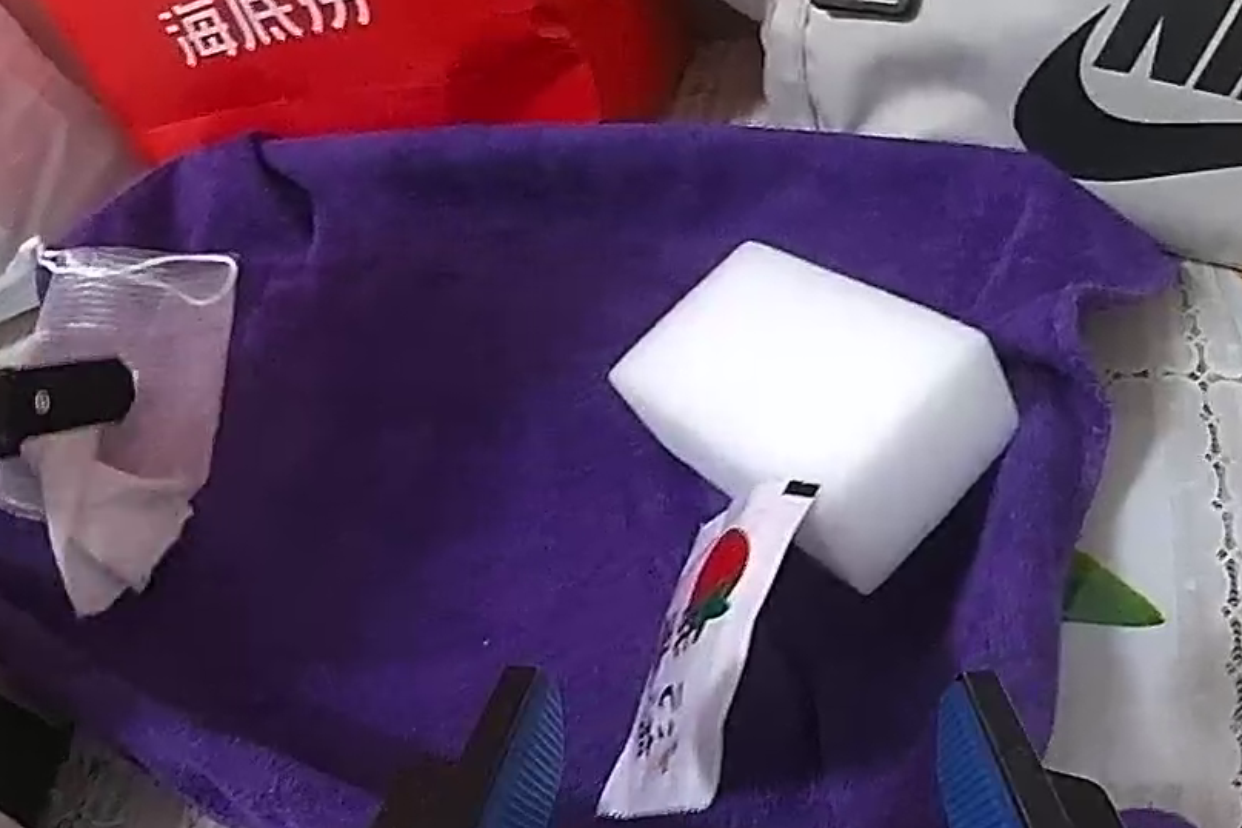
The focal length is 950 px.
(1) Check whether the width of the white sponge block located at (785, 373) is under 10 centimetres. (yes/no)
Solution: Yes
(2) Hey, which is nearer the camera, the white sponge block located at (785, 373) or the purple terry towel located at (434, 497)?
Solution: white sponge block
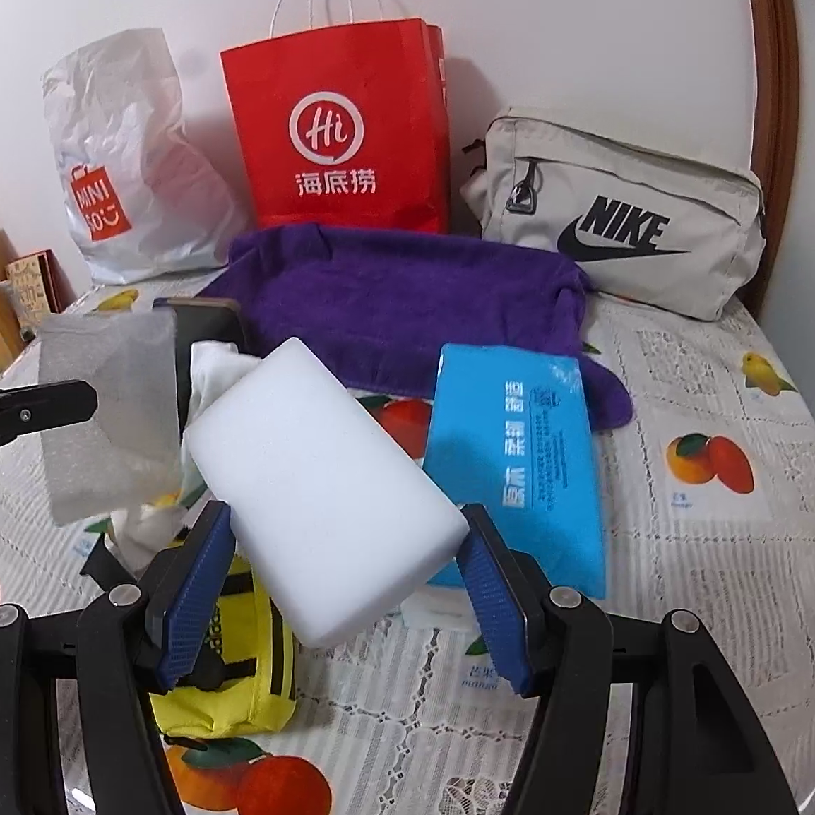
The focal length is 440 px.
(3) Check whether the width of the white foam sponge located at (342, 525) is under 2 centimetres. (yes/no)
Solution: No
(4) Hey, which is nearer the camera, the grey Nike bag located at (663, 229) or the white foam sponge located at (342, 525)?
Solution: white foam sponge
